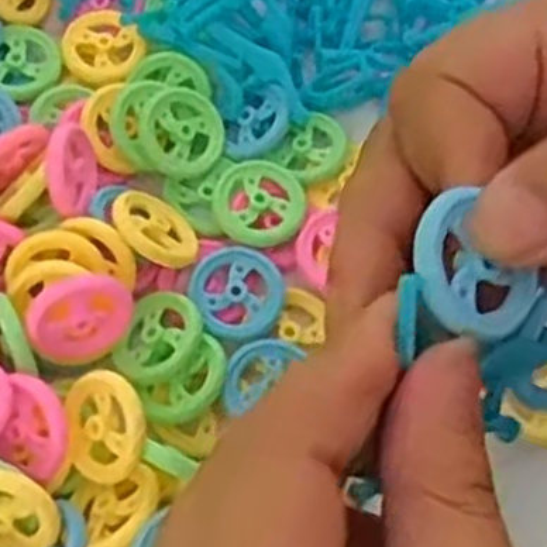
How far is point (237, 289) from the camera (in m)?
0.297
